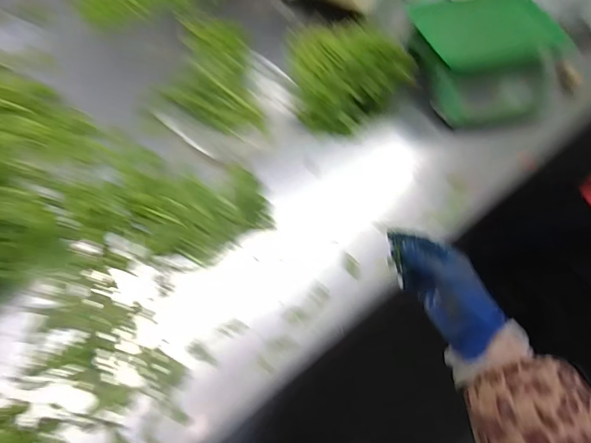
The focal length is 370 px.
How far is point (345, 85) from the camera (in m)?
0.67
